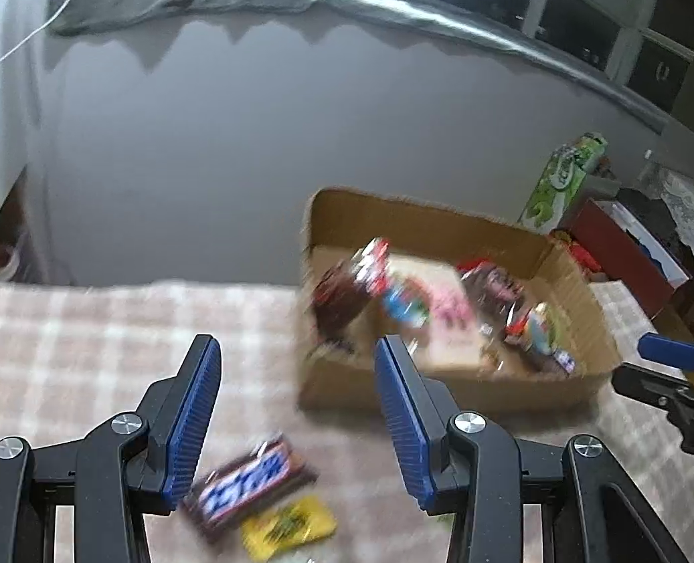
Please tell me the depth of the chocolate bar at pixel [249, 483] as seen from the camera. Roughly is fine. Approx. 194 mm.
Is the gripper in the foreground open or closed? Open
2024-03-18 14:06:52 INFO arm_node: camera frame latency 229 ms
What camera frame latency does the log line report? 229 ms
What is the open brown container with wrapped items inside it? A cardboard box
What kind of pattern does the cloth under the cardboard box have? It has a checked pattern in pale and pinkish-brown tones.
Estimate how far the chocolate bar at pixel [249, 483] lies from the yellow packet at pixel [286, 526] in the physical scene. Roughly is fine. Approx. 32 mm.
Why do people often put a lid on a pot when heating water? The lid keeps heat in, so the water boils faster.
